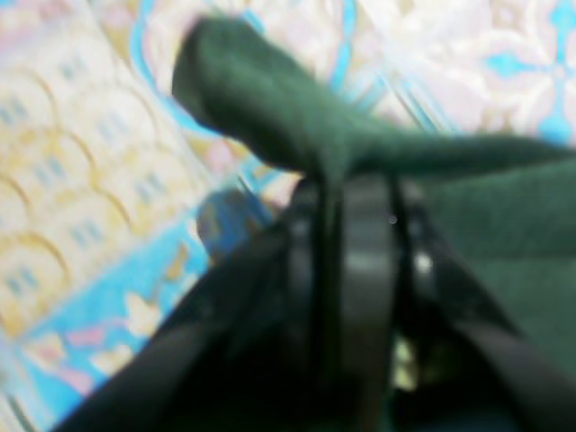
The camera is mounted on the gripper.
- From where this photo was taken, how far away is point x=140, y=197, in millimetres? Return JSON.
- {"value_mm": 237}
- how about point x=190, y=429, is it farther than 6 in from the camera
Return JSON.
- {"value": false}
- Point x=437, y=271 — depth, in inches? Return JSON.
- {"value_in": 3.6}
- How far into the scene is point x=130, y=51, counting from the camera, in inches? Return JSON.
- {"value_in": 9.9}
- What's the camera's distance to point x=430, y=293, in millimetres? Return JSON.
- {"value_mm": 88}
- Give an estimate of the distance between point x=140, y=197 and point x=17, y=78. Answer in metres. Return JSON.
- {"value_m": 0.073}
